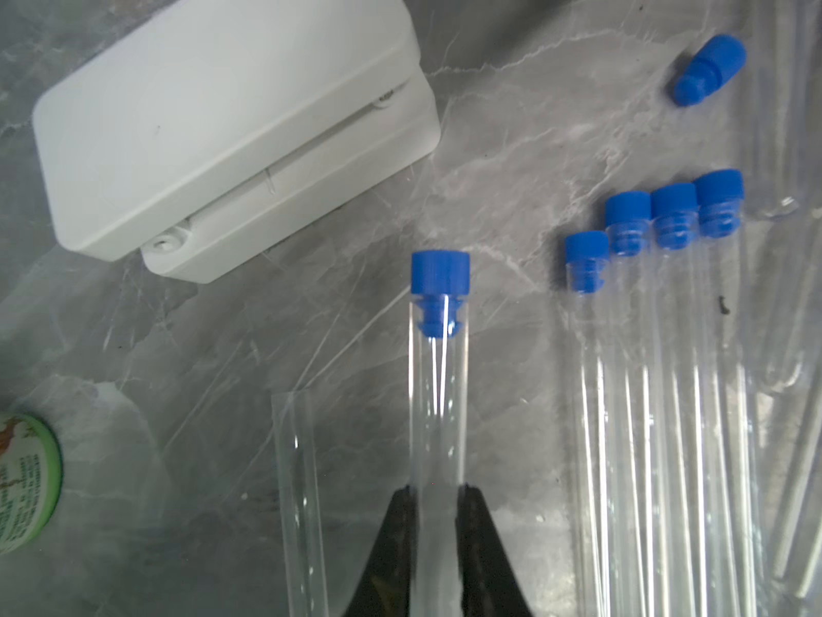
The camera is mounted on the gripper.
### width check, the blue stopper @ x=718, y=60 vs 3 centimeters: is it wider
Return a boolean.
false

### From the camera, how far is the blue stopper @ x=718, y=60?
13 centimeters

